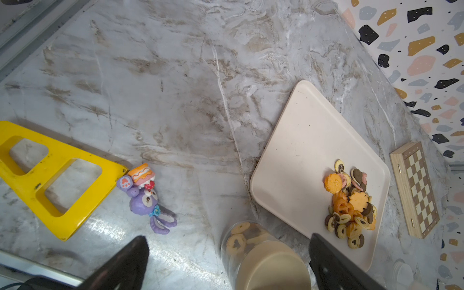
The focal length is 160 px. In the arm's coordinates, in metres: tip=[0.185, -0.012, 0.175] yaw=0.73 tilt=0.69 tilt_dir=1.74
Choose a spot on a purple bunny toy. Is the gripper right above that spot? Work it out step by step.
Purple bunny toy: at (144, 201)
Spot straight below the gripper: (186, 197)
Offset right in the picture ~ -0.055 m
Offset up in the picture ~ 0.003 m
Picture right, in the arm's axes = (cos(yaw), sin(yaw)) = (cos(0.73), sin(0.73)) = (0.745, 0.667)
Picture up, in the arm's axes = (-sin(yaw), cos(yaw)) = (-0.667, 0.745)
Move = offset right * picture right + offset up * picture up = -0.055 * (0.745, 0.667) + 0.003 * (-0.667, 0.745) = (-0.043, -0.034) m
Goal = tip + move = (0.185, -0.012) + (-0.043, -0.034) = (0.142, -0.046) m
Distance to move = sqrt((-0.043)**2 + (-0.034)**2) = 0.055 m
Lined up (within 0.02 m)? 0.055 >= 0.02, so no
